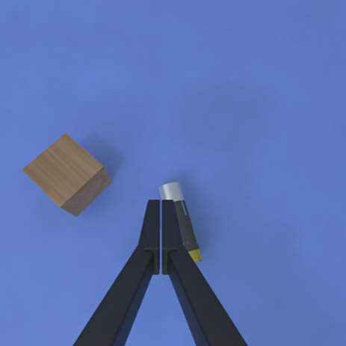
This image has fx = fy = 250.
1. Which of the battery and the block is closer to the fingertips? Answer in a sentence.
Of the block and the battery, the one with less distance to the fingertips is the battery.
